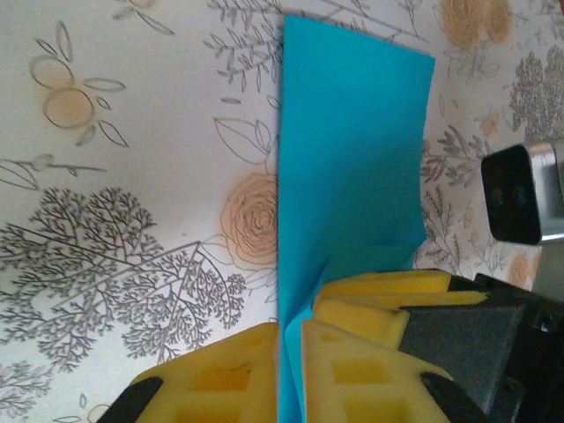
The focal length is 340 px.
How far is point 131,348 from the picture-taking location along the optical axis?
0.12 m

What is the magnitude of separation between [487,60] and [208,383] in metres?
0.25

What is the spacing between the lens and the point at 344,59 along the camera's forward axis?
152mm

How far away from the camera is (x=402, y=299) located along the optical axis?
0.13 meters

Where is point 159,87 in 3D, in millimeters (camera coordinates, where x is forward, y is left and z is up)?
(114, 42, 41)

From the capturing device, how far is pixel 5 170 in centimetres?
9.5

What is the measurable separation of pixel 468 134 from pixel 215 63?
0.566 feet

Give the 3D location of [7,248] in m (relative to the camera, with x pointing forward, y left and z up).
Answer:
(0.097, 0.080, -0.010)

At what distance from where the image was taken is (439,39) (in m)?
0.19

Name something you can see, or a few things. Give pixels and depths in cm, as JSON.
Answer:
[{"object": "narrower strip", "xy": [352, 150], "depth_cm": 16.5}]

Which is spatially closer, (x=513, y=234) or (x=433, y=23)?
(x=513, y=234)

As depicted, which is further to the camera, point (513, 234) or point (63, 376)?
point (513, 234)

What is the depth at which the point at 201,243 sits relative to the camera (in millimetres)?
130

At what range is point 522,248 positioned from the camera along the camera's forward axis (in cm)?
29.1

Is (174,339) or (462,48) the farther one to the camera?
(462,48)

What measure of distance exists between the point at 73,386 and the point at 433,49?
225mm

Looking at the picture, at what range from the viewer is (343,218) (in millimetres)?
167

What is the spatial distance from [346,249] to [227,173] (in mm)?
75
